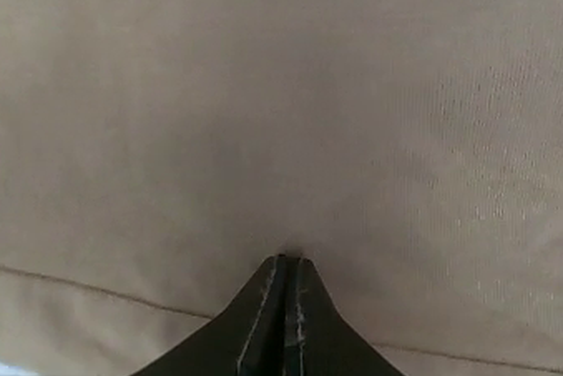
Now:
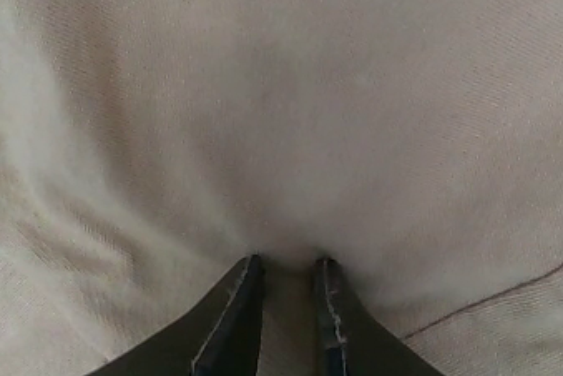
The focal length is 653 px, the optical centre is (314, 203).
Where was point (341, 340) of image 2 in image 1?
on the gripper
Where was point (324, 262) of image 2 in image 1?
on the gripper
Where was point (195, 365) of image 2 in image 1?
on the gripper
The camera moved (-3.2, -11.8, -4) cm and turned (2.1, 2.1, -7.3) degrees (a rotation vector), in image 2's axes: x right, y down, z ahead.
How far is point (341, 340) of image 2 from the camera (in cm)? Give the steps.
Match in image 1: it moves with the camera, so can't triangulate
Depth ~ 9.8 cm
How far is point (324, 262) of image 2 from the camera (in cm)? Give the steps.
Match in image 1: it moves with the camera, so can't triangulate
Depth ~ 14.4 cm
